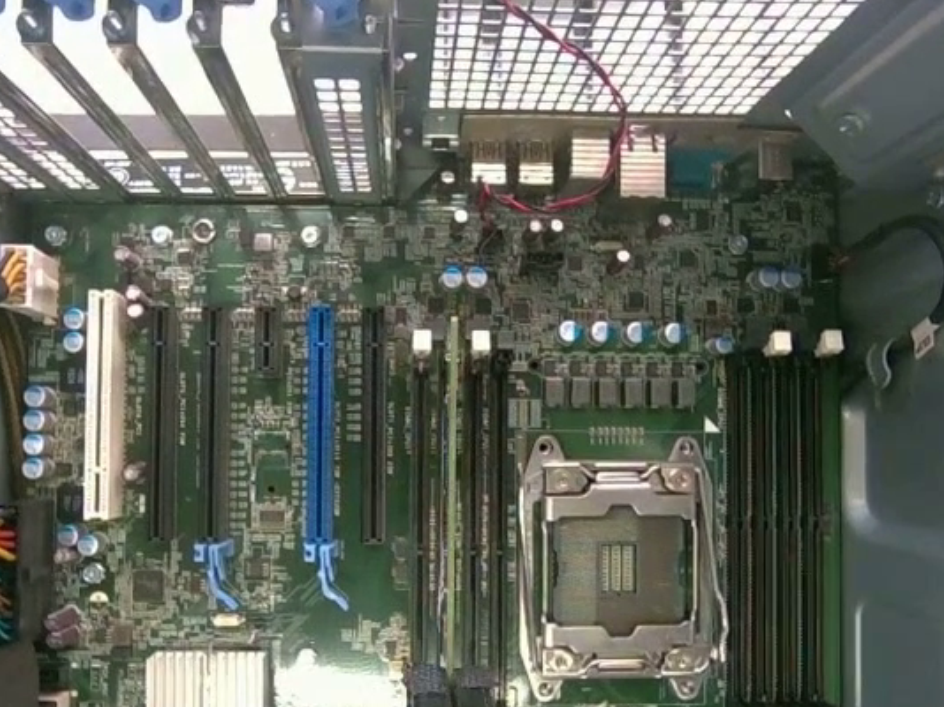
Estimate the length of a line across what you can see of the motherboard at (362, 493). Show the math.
True size ≈ 31.3 cm
Edge pixels: (50, 495), (837, 492)
Size in the image = √((837 − 50)² + (495 − 492)²) = 787 px
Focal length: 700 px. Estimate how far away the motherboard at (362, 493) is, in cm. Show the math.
Distance = focal length × true size / size in the image = 700 × 31.3 / 787 = 27.8 cm
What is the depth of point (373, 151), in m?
0.228
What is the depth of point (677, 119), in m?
0.247
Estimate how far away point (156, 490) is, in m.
0.267
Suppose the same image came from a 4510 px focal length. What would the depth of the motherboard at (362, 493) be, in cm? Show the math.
Distance = focal length × true size / size in the image = 4510 × 31.3 / 787 = 179.4 cm
